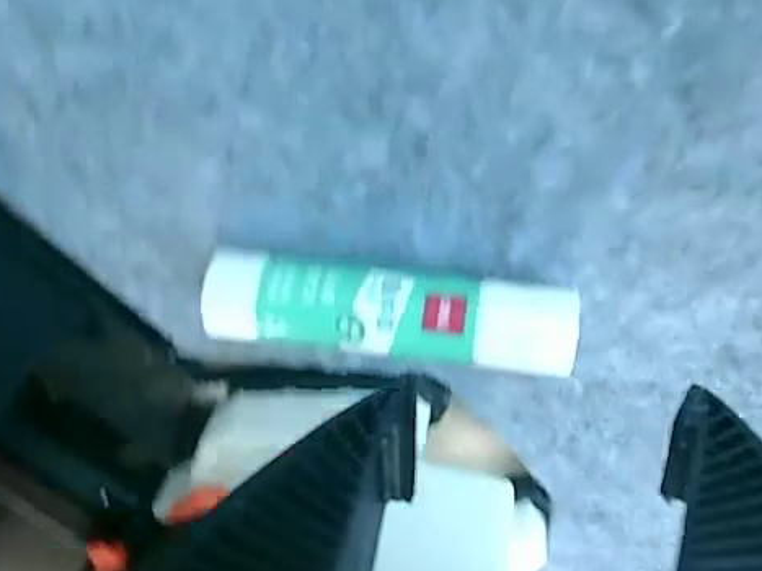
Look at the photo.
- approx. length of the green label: 0.049 m.
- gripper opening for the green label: 0.018 m.
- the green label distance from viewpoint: 0.160 m.
